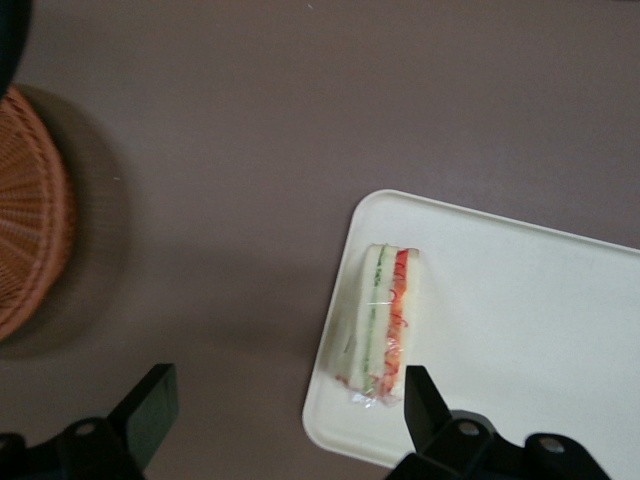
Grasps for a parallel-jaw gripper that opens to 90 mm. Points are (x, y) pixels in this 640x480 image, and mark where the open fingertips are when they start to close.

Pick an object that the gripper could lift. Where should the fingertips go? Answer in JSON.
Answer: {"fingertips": [[336, 329], [424, 346]]}

